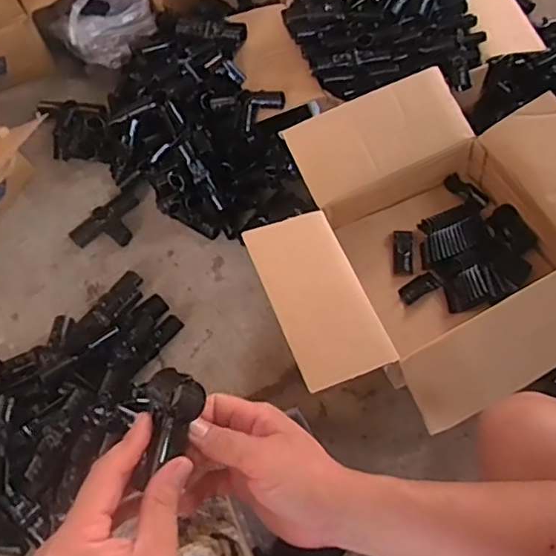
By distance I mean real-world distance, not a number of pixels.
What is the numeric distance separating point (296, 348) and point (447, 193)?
1.426ft

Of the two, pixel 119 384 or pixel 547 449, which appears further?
pixel 119 384

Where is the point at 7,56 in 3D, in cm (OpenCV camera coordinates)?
(-53.5, -43.9, 113.7)

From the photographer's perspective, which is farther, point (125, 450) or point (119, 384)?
point (119, 384)

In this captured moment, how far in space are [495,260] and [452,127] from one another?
0.237 metres

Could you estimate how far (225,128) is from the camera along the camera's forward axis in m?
0.993

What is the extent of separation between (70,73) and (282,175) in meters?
0.539

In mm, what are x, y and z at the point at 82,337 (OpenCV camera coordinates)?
(-307, 92, 923)

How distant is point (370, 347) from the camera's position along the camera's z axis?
0.786m

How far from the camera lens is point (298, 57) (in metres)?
1.016

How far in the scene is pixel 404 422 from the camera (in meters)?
0.900

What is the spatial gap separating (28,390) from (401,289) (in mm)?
593

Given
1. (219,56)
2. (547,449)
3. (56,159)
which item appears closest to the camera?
(547,449)

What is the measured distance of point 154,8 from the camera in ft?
3.926

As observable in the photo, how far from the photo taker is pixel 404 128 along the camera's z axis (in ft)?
3.070

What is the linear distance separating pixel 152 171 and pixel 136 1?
15.71 inches

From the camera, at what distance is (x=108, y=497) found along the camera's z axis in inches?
14.46

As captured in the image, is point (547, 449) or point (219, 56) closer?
point (547, 449)

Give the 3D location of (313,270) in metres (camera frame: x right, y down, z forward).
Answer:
(0.052, -0.011, 0.828)

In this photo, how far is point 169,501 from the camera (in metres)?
0.392

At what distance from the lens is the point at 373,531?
41.2 centimetres

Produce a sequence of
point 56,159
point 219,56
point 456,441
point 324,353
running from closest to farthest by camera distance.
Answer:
point 324,353
point 456,441
point 219,56
point 56,159

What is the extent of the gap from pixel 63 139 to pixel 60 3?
0.332m
